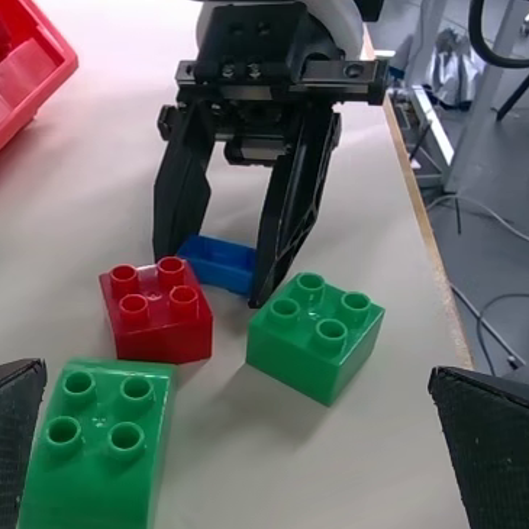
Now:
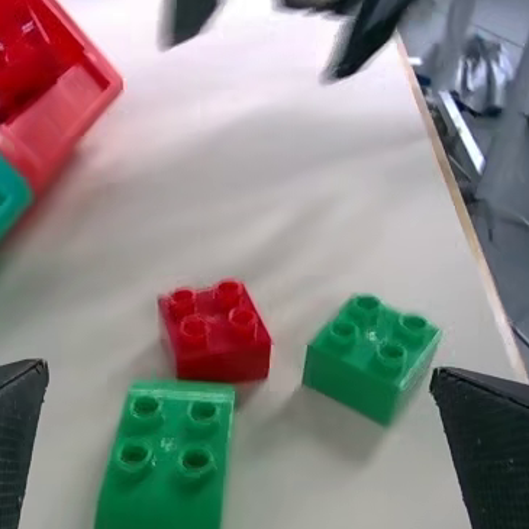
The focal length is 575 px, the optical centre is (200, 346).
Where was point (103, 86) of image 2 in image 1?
[57, 62]
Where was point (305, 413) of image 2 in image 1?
[246, 391]
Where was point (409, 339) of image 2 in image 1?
[351, 319]
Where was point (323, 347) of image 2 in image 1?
[264, 325]
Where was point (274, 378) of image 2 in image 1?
[217, 357]
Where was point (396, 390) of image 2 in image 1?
[336, 369]
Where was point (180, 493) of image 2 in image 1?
[108, 471]
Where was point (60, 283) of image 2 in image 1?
[5, 261]
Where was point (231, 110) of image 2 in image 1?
hidden
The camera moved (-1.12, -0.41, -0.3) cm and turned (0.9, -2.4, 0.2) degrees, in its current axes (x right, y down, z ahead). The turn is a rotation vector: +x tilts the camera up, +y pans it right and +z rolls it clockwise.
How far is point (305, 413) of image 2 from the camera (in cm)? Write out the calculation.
In image 1: (246, 391)
Lens distortion: small
Corrected for the turn = (246, 391) rotated by (-0.9, 2.4, -0.2) degrees = (271, 400)
Disparity in x = 271 - 305 = -34 px
Pixels from centre = 271 - 200 = 71 px
Depth = (focal length × move right - pixels from centre × move ahead) / disparity = (575 × (-1.12) - 71 × (-0.3)) / (-34) = (-644 - (-21.3)) / (-34) = -622.7 / (-34) = 18.3 cm
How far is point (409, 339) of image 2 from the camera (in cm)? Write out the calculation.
In image 1: (351, 319)
Lens distortion: small
Corrected for the turn = (351, 319) rotated by (-0.9, 2.4, -0.2) degrees = (377, 327)
Disparity in x = 377 - 409 = -32 px
Pixels from centre = 377 - 200 = 177 px
Depth = (focal length × move right - pixels from centre × move ahead) / disparity = (575 × (-1.12) - 177 × (-0.3)) / (-32) = (-644 - (-53.1)) / (-32) = -590.9 / (-32) = 18.5 cm
